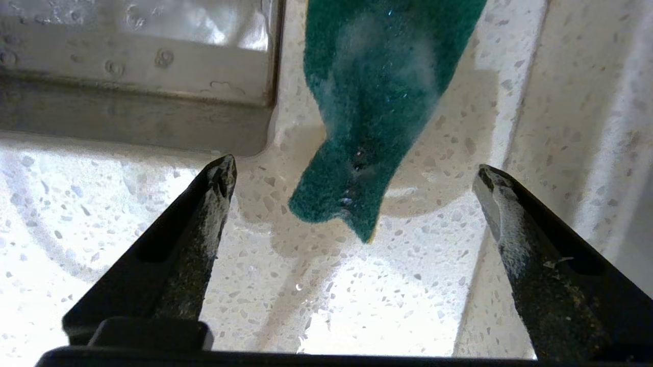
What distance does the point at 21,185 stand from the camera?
5.19 inches

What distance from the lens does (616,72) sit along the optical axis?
0.331 ft

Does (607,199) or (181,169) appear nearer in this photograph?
(607,199)

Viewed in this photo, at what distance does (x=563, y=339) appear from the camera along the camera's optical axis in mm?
74

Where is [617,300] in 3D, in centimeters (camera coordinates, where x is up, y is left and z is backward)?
(-2.4, -6.1, -6.9)

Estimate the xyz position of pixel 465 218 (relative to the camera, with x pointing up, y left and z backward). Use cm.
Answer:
(-1.5, -6.4, -15.3)

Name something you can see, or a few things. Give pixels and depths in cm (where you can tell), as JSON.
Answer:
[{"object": "sink", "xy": [138, 96]}, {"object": "counter", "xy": [331, 295], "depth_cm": 15.8}, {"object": "sponge", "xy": [375, 109], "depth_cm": 10.4}]

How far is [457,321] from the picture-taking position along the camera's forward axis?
0.165 m

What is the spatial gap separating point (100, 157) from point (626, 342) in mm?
170

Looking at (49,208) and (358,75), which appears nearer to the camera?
(358,75)

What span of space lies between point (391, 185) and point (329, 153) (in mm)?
48

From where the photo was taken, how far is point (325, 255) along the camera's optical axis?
15.3 centimetres

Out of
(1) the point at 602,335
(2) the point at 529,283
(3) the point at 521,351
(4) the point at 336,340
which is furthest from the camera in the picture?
(4) the point at 336,340

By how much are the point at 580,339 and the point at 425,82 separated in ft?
0.258

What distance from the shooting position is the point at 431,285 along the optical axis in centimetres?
16.2

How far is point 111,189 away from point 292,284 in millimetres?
88

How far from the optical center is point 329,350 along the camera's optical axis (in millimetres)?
166

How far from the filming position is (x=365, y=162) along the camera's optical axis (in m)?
0.109
